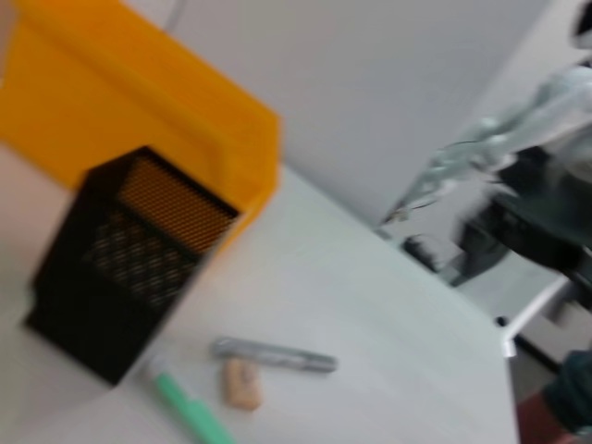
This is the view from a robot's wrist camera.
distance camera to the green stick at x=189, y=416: 13.0 in.
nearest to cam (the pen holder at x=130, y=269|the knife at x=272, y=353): The pen holder.
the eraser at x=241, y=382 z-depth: 14.7 in.
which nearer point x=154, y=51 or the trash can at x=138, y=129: The trash can at x=138, y=129.
